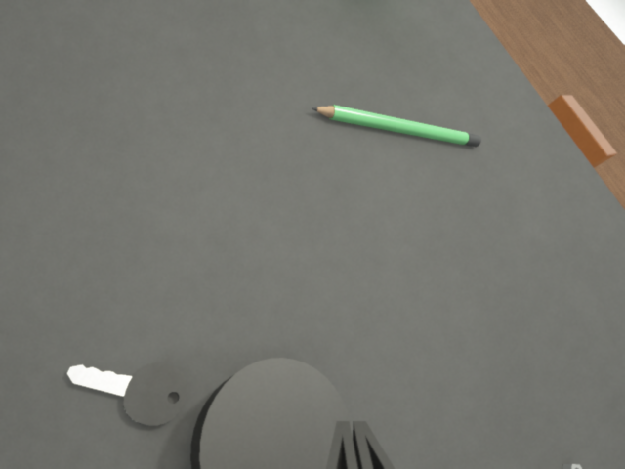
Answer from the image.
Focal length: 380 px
farther from viewpoint the cap at (269, 419) vs the surface at (141, 284)	the surface at (141, 284)
the pen at (397, 125) distance from viewpoint	26.2 cm
the key at (140, 390) distance from the cap at (269, 419)	4.6 cm
the key at (140, 390) z distance from camera	13.5 cm
excess range of the surface at (417, 387) relative to the surface at (95, 371)	5.2 cm
the surface at (315, 59) range from camera	27.2 cm
distance from camera to the surface at (70, 385)	13.0 cm
